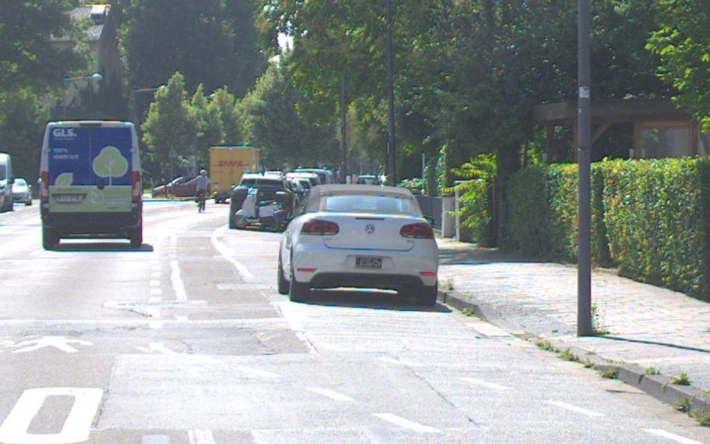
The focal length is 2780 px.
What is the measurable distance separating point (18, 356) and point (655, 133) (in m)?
22.3

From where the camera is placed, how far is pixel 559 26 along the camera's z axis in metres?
49.3

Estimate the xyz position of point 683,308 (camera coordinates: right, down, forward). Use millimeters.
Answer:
(3602, 935, 30387)

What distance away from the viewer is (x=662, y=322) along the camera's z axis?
28.8m

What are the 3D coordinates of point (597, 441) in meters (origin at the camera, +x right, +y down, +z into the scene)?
(1.45, 1.31, 16.67)

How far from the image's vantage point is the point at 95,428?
17291mm

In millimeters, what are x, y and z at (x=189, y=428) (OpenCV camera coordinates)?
(-1029, 1274, 17376)

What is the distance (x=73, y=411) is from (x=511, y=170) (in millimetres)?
32740

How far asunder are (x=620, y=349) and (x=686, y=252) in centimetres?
737

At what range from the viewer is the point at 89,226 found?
56076 millimetres

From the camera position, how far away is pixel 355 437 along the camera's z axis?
1680 centimetres

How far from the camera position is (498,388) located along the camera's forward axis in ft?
67.6

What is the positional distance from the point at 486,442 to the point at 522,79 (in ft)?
108

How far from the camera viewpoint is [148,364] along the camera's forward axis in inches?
910

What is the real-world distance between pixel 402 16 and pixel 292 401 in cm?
3252

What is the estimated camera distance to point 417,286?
3261cm

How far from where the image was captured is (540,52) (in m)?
48.5
